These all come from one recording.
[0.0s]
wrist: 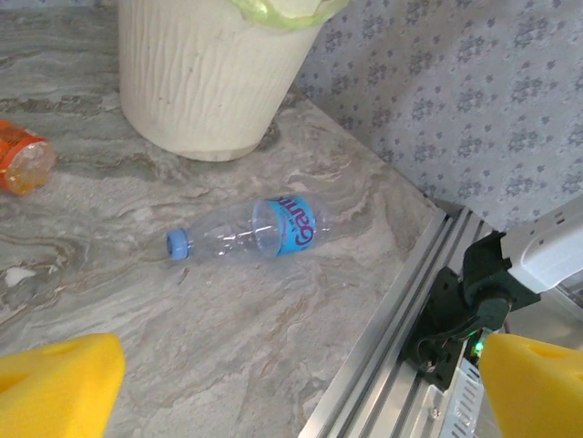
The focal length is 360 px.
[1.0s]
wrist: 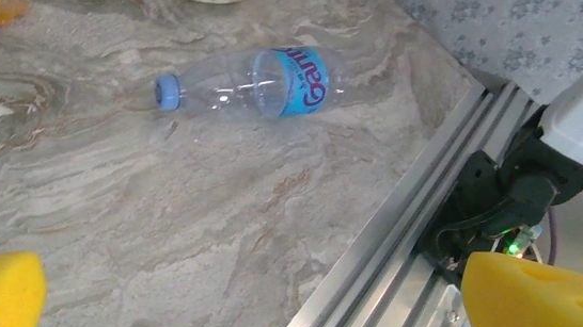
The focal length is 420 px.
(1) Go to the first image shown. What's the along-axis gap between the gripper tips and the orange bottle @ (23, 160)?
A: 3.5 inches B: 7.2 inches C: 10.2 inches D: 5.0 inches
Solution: C
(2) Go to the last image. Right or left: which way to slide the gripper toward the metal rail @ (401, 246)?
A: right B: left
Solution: A
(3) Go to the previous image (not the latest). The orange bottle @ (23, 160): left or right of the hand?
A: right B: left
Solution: B
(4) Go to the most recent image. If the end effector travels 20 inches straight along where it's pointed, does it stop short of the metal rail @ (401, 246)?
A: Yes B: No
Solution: B
